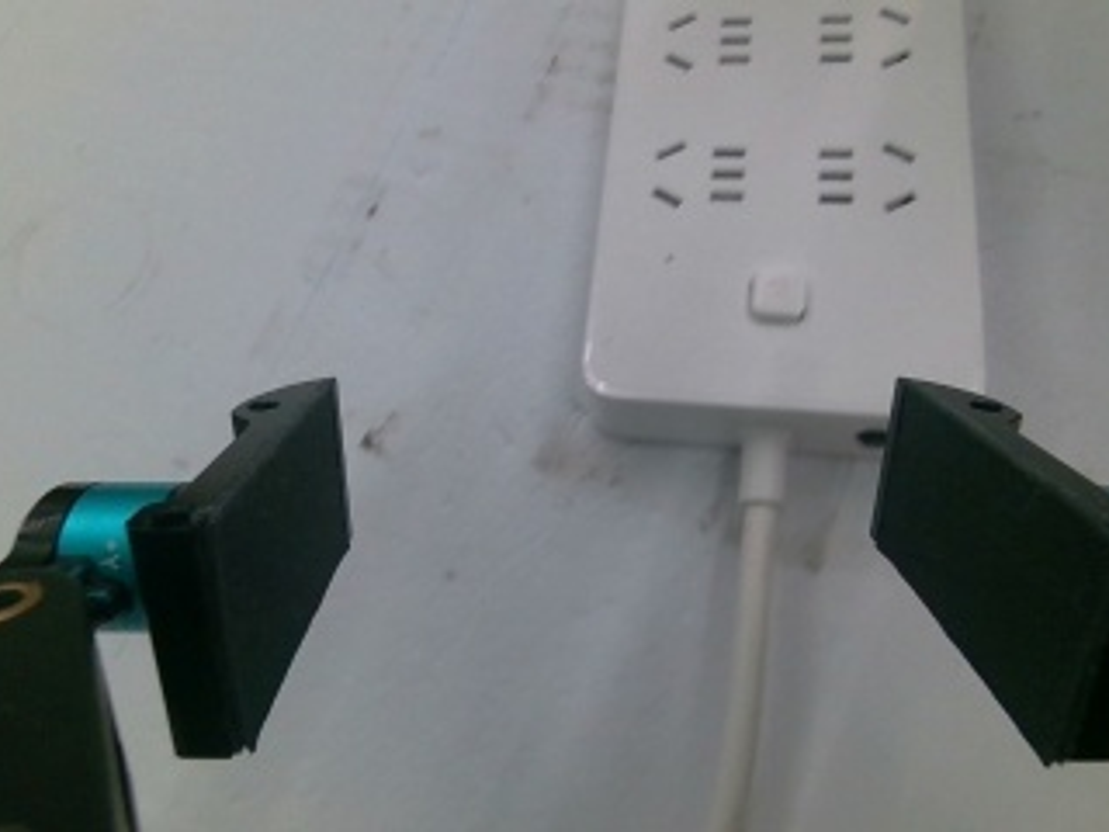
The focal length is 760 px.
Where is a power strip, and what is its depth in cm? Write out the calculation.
Position in the image: (784, 292)
Opposite edges: (601, 227), (975, 227)
Size in pixels = 975 − 601 = 374 px
Real size ≈ 8.5 cm
Depth = focal length × real size ÷ size in pixels = 760 × 8.5 ÷ 374 = 17.3 cm
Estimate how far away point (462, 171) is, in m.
0.234
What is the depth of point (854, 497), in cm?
18.3
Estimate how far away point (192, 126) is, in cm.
26.0
